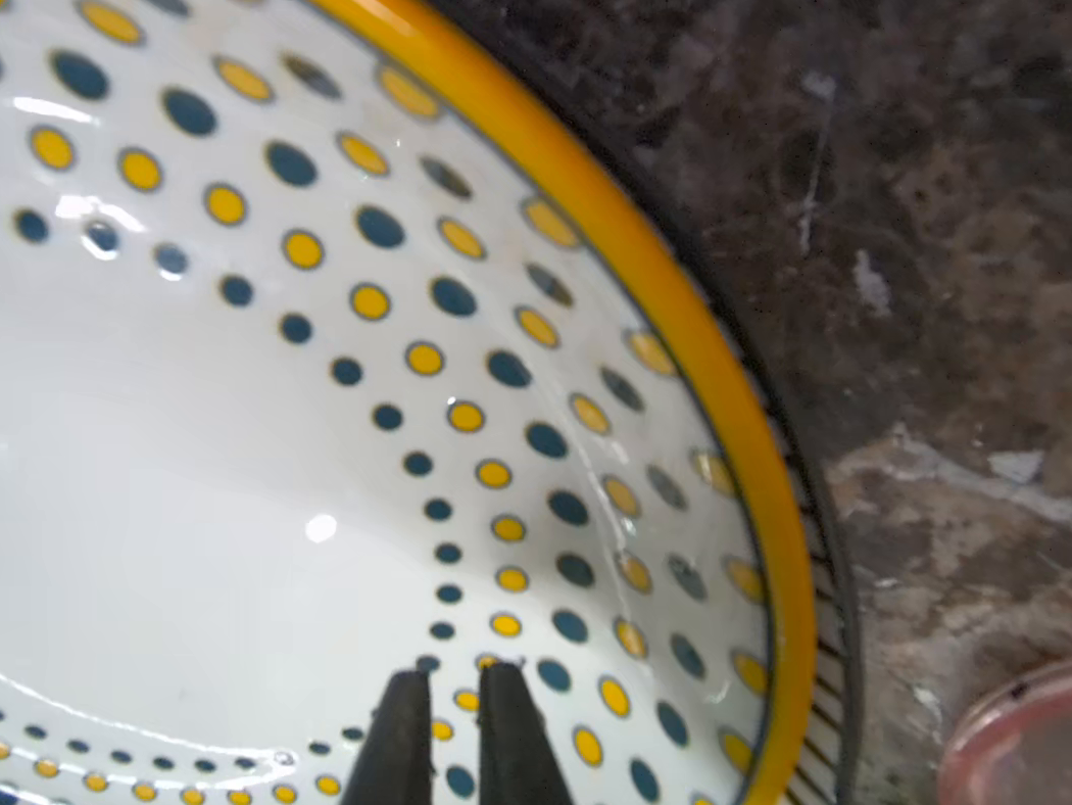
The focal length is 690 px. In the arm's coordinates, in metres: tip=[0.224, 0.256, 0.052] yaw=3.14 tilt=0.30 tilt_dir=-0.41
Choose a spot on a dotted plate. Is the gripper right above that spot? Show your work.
Dotted plate: at (64, 384)
Going straight down, the gripper lands at: (484, 594)
Gap right in the picture ≈ -0.066 m
Gap up in the picture ≈ 0.033 m
Picture right, in the arm's axes = (cos(yaw), sin(yaw)) = (cos(3.14), sin(3.14)) = (-1.000, 0.002)
Picture up, in the arm's axes = (-sin(yaw), cos(yaw)) = (-0.002, -1.000)
Move = gap right * picture right + gap up * picture up = -0.066 * (-1.000, 0.002) + 0.033 * (-0.002, -1.000) = (0.066, -0.033) m
New position = tip + move = (0.224, 0.256) + (0.066, -0.033) = (0.290, 0.223) m
Length of the move = sqrt(0.066^2 + (-0.033)^2) = 0.074 m
Lined up (within 0.02 m)? 0.074 >= 0.02, so no
